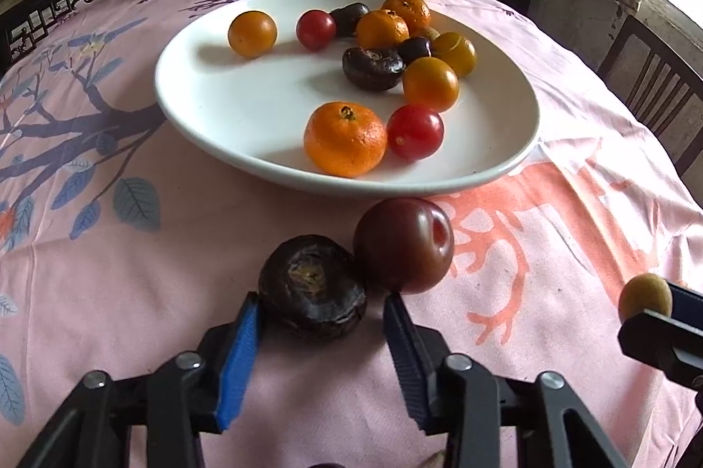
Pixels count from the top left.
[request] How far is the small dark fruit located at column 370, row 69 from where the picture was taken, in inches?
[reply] Roughly 7.5 in.
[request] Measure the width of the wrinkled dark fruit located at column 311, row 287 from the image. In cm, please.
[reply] Roughly 4.0 cm.
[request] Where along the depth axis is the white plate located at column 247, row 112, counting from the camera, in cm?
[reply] Roughly 18.6 cm.
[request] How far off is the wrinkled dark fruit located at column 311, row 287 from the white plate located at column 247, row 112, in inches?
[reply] Roughly 4.8 in.
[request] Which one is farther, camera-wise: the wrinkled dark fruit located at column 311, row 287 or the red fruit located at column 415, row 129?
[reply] The red fruit.
